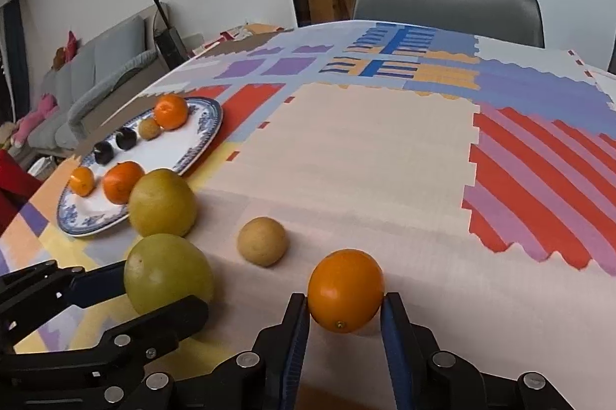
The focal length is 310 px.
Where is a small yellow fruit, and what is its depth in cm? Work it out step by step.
Position in the image: (263, 241)
Opposite edges: (242, 227), (283, 255)
Size in the image = √((283 − 242)² + (255 − 227)²) = 50 px
True size ≈ 2.7 cm
Distance from the camera = focal length × true size ÷ size in the image = 310 × 2.7 ÷ 50 = 16.7 cm
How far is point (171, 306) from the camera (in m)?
0.113
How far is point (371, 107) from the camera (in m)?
0.273
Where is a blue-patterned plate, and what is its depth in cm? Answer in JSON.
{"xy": [80, 216], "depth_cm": 21.5}
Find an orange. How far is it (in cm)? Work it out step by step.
Position in the image: (346, 284)
Opposite edges: (329, 329), (361, 251)
Size in the image = √((361 − 329)² + (329 − 251)²) = 84 px
True size ≈ 3.2 cm
Distance from the camera = focal length × true size ÷ size in the image = 310 × 3.2 ÷ 84 = 11.8 cm
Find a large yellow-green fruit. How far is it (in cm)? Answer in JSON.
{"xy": [166, 268], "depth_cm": 11.9}
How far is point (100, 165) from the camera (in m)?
0.281
